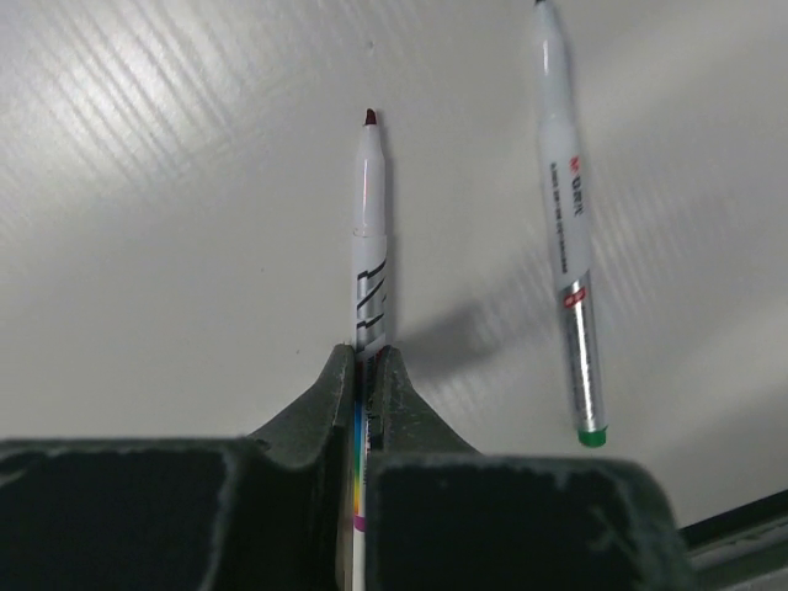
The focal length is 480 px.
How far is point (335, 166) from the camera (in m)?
0.133
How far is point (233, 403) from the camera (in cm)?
16.0
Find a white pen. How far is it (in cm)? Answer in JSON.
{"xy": [559, 144], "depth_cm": 12.4}
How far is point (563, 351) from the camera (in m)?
0.150
